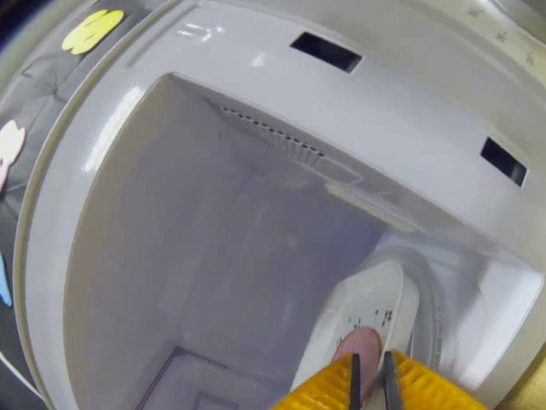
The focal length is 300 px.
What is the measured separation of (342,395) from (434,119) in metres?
0.12

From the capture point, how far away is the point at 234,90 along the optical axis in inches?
3.44

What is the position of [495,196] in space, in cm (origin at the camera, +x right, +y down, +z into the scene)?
(7.7, -0.6, 8.1)

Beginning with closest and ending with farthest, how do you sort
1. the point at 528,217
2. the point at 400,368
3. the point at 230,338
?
the point at 528,217, the point at 400,368, the point at 230,338

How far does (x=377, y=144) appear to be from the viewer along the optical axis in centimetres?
8.4

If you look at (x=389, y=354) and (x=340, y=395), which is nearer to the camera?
(x=340, y=395)

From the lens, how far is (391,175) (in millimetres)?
85

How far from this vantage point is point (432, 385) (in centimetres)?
8.2

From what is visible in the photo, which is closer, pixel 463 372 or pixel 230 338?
pixel 463 372

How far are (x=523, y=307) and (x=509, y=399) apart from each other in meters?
0.07

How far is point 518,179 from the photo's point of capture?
79 mm

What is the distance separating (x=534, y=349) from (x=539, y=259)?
0.06 m

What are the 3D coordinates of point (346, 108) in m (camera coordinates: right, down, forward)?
(0.021, -0.035, 0.084)

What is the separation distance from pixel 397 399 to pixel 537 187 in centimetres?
10.9

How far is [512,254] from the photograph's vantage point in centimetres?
8.3

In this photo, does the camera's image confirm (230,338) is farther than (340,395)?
Yes

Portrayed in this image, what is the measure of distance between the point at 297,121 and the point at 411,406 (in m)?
0.12

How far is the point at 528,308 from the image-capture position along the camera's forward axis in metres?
0.08

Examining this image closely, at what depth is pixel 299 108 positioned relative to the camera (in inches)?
3.38

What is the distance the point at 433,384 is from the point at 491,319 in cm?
5.1

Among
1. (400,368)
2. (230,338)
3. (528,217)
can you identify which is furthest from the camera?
(230,338)

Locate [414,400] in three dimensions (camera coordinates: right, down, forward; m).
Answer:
(0.047, 0.082, 0.075)

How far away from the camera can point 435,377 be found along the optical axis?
0.287ft
